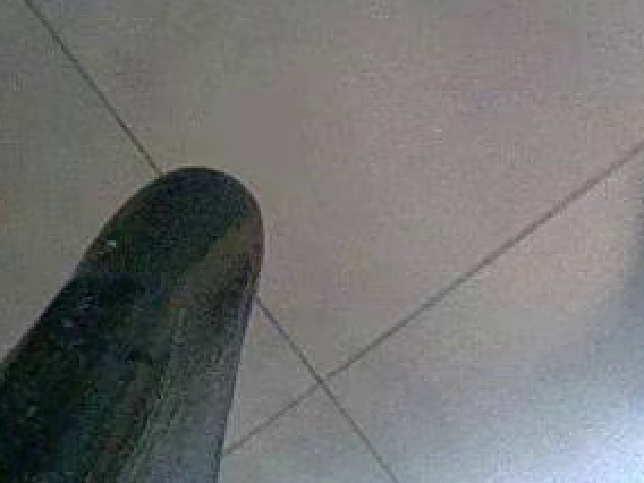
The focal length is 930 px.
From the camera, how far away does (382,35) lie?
63.1 centimetres

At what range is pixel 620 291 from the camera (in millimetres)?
624

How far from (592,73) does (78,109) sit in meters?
0.370

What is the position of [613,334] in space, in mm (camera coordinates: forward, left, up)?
(630, -203, -65)

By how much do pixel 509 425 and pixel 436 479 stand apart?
0.068 m

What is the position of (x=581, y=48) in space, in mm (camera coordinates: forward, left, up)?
(603, -175, 130)

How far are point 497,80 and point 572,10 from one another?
2.71 inches

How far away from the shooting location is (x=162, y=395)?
0.071 metres

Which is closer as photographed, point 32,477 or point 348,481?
point 32,477

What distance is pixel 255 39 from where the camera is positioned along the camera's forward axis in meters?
0.654

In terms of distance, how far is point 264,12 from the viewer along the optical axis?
2.129 ft

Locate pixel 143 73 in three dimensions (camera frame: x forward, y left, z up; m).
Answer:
(0.679, 0.125, 0.121)

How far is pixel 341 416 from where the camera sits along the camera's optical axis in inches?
26.93

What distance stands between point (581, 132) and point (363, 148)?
151 mm

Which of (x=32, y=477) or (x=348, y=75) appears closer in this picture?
(x=32, y=477)

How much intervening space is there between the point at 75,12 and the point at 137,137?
100 mm

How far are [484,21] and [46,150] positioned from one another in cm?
33.3

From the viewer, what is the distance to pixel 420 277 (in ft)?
2.143

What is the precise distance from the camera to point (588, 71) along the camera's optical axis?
0.604 metres

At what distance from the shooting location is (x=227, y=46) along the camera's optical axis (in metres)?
0.660

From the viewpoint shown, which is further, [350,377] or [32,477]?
[350,377]
